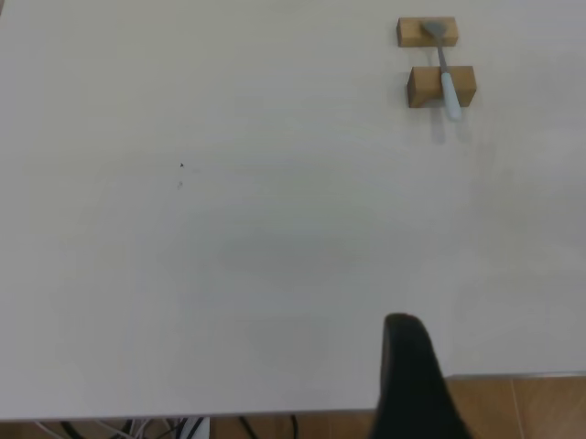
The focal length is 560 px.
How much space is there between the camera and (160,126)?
1.852ft

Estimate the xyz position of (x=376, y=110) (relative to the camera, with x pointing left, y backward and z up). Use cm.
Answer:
(-7.9, -57.6, 11.9)

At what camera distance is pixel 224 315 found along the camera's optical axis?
1.579ft

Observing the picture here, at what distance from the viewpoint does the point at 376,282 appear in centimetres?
49.5

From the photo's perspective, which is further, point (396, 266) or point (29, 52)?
point (29, 52)

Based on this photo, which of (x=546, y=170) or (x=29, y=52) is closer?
(x=546, y=170)

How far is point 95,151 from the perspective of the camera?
55.1cm

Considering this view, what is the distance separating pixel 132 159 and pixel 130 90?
85 mm

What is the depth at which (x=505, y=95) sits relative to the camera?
1.917 feet

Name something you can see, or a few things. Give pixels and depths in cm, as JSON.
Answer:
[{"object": "wooden floor", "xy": [522, 406], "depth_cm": 129.9}, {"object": "blue spoon", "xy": [446, 78], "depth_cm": 54.8}]

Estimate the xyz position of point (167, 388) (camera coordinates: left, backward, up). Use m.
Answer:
(0.107, -0.456, -0.131)

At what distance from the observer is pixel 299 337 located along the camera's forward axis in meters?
0.473

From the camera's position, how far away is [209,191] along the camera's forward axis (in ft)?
1.750

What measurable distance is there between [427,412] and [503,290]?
43.8 centimetres

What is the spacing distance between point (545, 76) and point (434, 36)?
123 mm

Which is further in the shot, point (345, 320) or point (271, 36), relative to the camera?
point (271, 36)

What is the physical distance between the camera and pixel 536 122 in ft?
1.870

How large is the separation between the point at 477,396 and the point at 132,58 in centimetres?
108.4
